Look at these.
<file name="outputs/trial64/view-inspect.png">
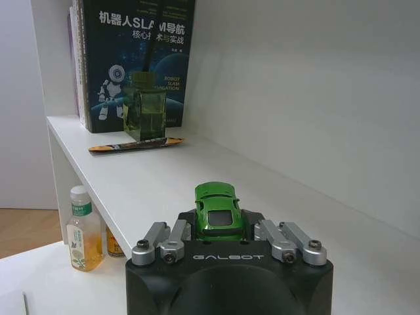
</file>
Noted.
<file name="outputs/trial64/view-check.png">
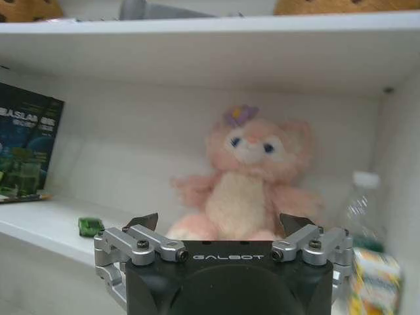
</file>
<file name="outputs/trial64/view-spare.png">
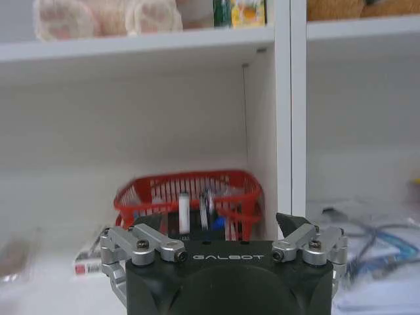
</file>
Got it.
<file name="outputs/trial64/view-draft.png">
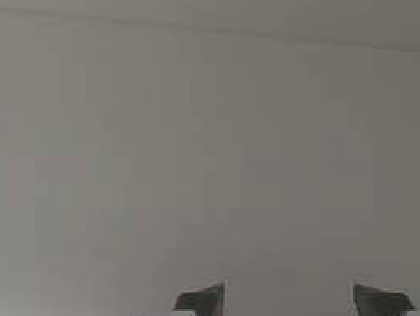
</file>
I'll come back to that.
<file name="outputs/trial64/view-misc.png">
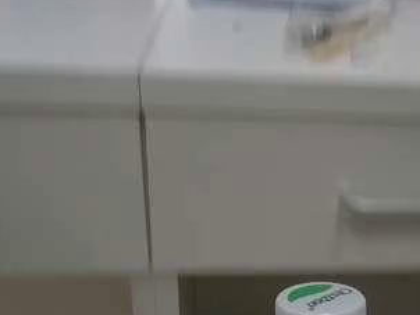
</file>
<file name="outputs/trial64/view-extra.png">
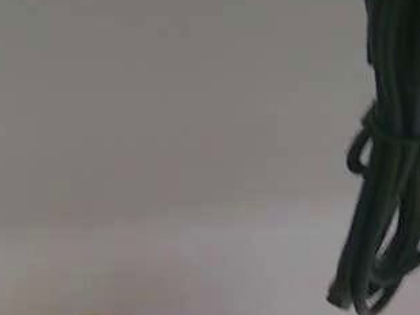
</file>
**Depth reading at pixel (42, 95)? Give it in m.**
0.396

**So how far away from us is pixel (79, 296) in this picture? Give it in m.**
0.435

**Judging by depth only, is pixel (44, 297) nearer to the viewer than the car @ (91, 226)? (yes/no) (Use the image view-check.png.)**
No

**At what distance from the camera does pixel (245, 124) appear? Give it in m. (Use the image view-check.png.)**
0.443

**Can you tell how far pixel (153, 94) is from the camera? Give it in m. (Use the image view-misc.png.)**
0.359

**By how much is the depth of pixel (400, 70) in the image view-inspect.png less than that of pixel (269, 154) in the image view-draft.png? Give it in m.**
0.158

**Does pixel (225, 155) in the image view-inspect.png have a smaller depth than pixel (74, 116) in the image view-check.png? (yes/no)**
Yes

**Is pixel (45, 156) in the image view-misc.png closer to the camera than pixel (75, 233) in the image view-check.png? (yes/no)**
Yes

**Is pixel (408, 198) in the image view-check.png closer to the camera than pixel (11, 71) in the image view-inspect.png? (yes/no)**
Yes

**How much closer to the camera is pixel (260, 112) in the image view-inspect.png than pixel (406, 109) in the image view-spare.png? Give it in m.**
0.173

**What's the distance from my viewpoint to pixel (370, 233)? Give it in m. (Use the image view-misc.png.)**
0.389

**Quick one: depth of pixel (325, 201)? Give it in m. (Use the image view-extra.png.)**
0.469

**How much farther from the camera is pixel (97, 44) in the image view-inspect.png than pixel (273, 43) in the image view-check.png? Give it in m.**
0.087

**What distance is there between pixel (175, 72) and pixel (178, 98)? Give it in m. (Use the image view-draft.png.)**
0.017

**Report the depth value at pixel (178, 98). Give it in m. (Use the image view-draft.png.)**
0.407

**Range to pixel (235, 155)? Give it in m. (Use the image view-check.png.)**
0.428

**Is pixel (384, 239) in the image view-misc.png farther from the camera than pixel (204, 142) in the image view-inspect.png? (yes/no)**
No

